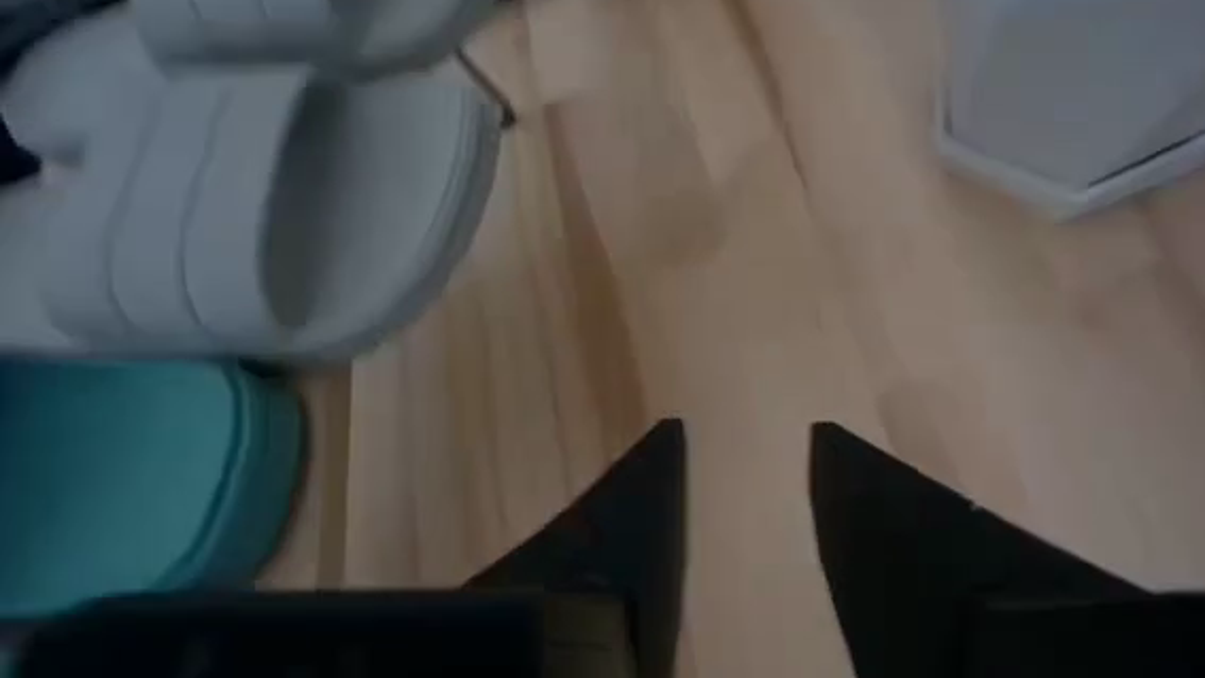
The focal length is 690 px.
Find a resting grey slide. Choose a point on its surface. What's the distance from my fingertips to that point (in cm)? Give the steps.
Where the fingertips would meet: pixel (748, 460), depth ~ 11.0 cm
Resting grey slide: pixel (347, 11), depth ~ 25.8 cm
Forward = object depth - fingertip depth = 25.8 - 11.0 = 14.8 cm
Right of the fingertips ~ -13.8 cm
Down from the fingertips ~ -14.3 cm
Straight-line distance = sqrt(forward**2 + right**2 + down**2) = sqrt(14.8**2 + (-13.8)**2 + (-14.3)**2) = 24.8 cm
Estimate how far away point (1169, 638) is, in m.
0.036
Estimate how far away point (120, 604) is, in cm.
3.5
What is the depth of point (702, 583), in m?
0.316
